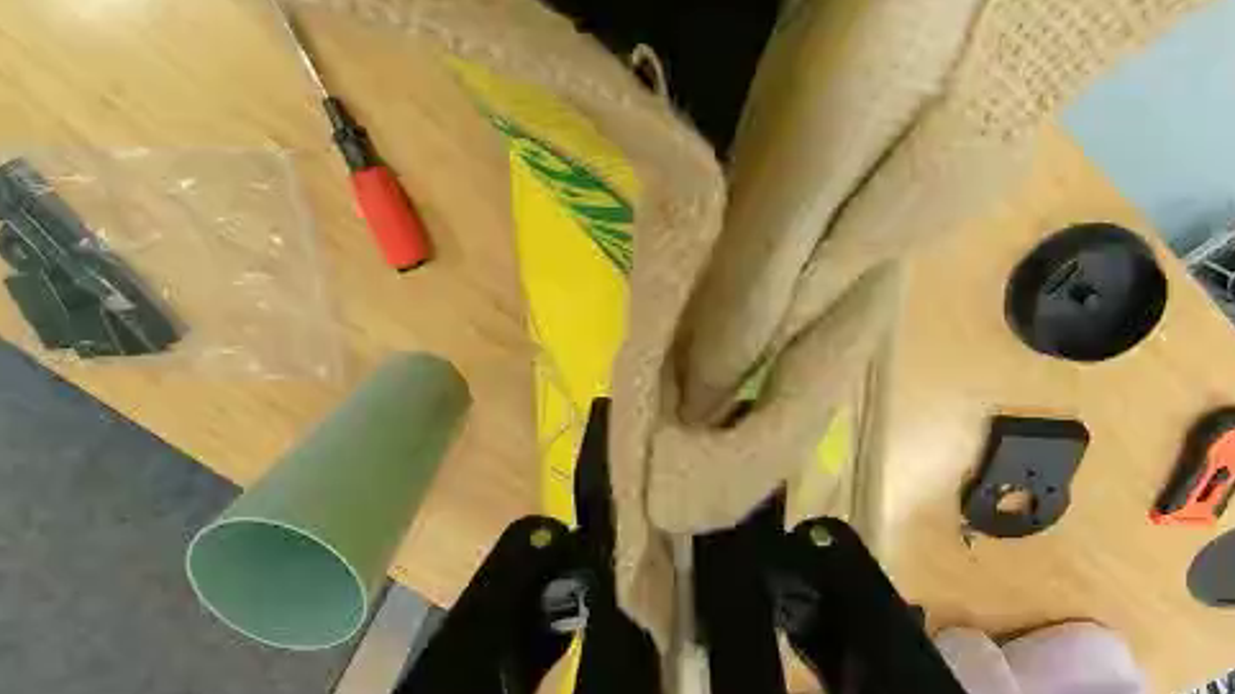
I'm curious how wide the green cylinder is.
78 millimeters.
which one is more distant the red-handled screwdriver or the green cylinder
The red-handled screwdriver.
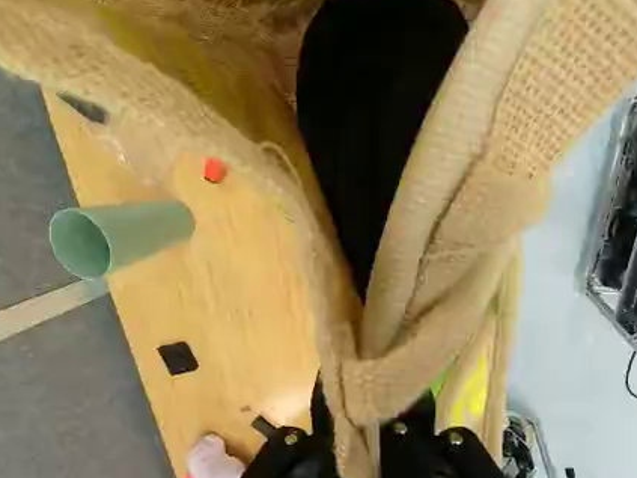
I'm curious how wide the green cup is.
82 millimeters.
